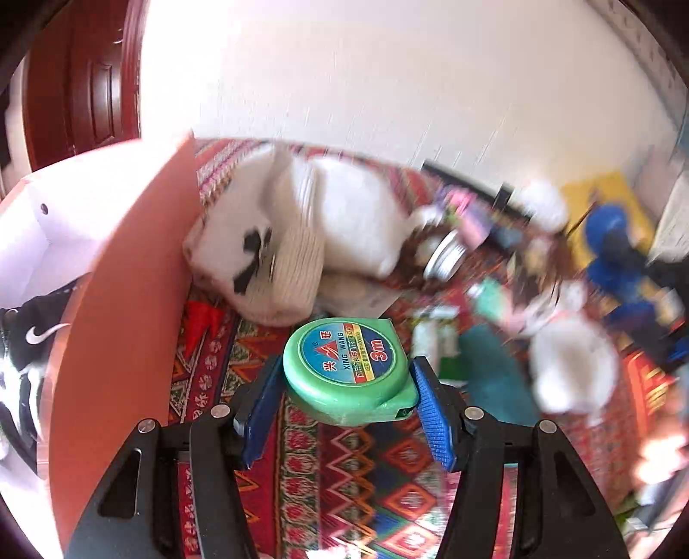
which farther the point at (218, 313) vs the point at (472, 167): The point at (472, 167)
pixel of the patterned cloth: (344, 468)
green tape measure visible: Yes
